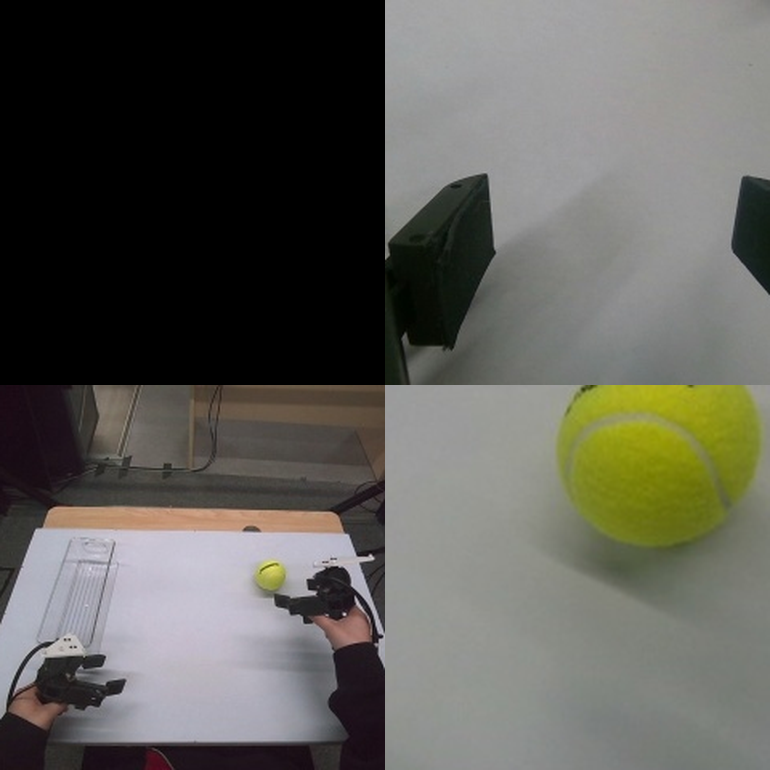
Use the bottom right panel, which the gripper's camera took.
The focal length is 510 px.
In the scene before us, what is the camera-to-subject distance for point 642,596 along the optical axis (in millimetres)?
192

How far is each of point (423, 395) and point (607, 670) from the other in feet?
0.558

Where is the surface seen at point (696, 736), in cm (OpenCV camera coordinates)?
(3.8, 5.1, 16.9)

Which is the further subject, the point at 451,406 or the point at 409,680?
the point at 451,406

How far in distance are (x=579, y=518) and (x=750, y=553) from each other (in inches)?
2.59

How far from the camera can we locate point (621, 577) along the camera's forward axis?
19.7cm

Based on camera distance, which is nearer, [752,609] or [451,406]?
[752,609]

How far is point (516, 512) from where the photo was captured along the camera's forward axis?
0.215 m

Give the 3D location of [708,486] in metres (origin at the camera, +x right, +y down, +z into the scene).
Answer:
(0.038, -0.027, 0.155)

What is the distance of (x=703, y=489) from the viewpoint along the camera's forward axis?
154mm

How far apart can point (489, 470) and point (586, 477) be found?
0.262 feet

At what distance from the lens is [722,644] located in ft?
0.596

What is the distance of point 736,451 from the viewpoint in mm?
154

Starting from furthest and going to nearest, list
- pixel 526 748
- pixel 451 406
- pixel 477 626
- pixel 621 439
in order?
1. pixel 451 406
2. pixel 477 626
3. pixel 526 748
4. pixel 621 439

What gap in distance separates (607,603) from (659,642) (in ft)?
0.077

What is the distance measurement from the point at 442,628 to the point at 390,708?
0.035m

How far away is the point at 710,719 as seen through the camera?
0.171 metres

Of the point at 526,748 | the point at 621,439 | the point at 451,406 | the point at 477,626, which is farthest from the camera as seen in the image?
the point at 451,406

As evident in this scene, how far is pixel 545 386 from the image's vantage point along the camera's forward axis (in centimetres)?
24.5

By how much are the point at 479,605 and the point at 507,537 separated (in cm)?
3.2

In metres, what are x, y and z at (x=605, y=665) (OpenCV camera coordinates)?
(0.009, 0.031, 0.182)

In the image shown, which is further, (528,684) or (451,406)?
(451,406)

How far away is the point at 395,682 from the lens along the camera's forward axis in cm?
18.7
